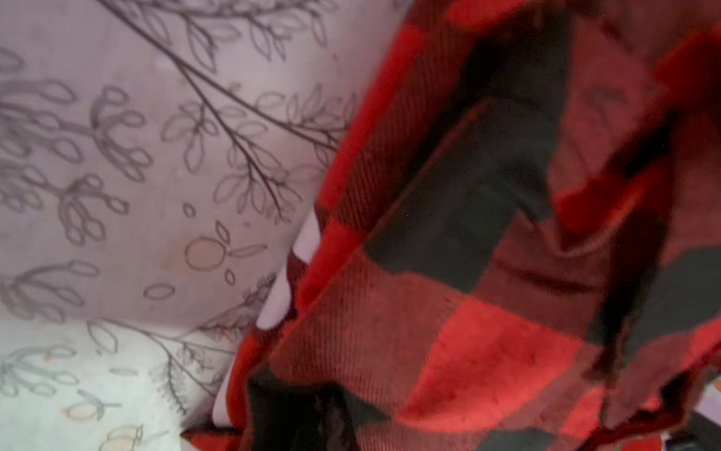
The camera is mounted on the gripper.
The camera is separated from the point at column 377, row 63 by 7.0 cm.
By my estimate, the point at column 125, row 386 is 8.4 cm from the camera.
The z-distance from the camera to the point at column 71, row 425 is 8.2 cm.
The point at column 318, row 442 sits 7.3 cm from the camera.
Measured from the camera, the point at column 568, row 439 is 13.0 cm away.
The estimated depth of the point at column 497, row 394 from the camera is 10.0 cm.
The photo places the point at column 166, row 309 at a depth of 7.7 cm.
